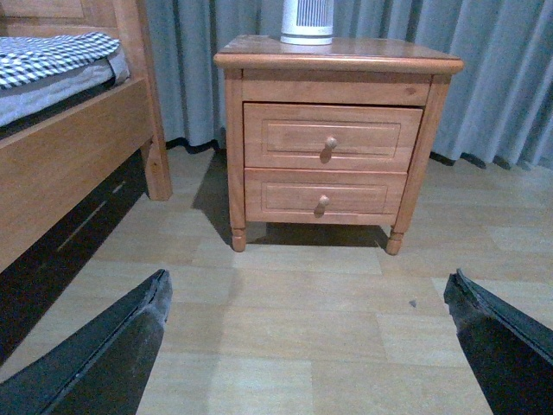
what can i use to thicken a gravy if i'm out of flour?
cornstarch mixed with cold water
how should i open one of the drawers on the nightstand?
grip its knob and pull gently
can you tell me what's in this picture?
a wooden nightstand with two drawers stands on a light floor in front of blue-grey curtains, with a white object on top, part of a wooden bed to the left, and dark gripper fingers at the bottom corners.
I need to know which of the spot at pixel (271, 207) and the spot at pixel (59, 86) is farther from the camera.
the spot at pixel (271, 207)
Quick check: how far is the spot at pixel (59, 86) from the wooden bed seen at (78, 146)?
0.106 meters
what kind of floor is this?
light wood-look flooring
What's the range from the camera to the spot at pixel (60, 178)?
0.578 meters
